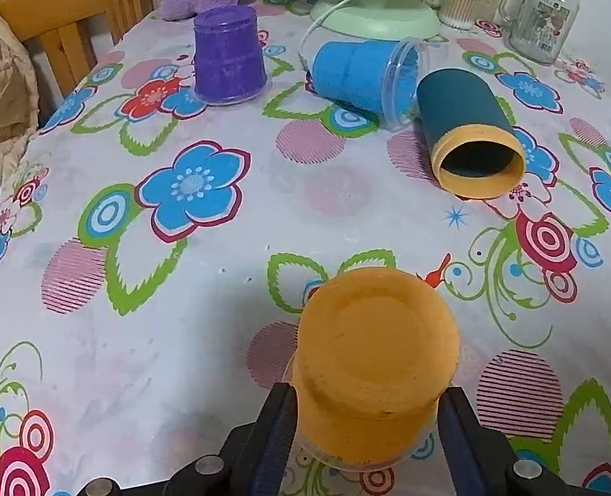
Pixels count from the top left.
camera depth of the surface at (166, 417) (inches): 6.9
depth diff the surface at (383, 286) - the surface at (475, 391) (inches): -2.1
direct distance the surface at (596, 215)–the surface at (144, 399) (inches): 14.0
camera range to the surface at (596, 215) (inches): 9.9
